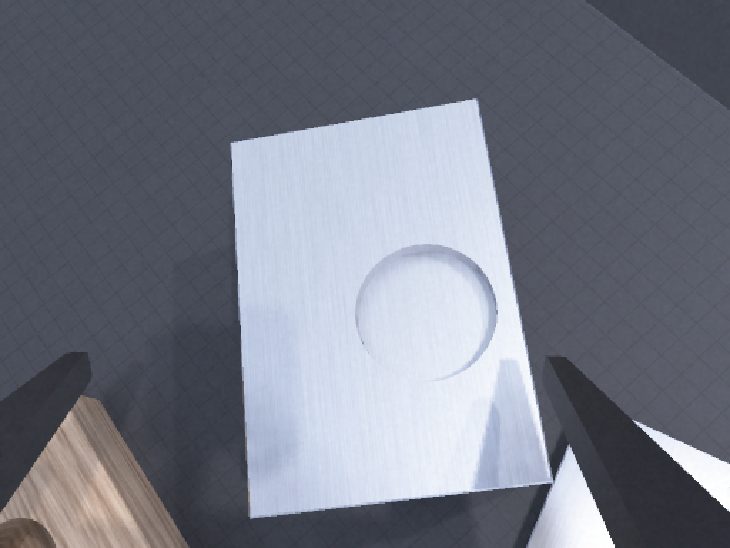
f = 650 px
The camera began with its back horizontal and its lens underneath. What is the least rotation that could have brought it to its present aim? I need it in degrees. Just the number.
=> 20
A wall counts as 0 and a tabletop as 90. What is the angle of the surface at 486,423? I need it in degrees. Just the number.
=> 90
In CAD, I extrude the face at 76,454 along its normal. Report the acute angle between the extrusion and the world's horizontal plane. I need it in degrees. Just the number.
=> 90
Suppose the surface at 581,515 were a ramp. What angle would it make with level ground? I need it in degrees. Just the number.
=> 0
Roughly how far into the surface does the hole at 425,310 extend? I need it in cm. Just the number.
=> 0.6
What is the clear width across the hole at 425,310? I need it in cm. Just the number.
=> 3.9
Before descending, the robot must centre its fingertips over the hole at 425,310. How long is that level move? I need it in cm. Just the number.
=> 3.1
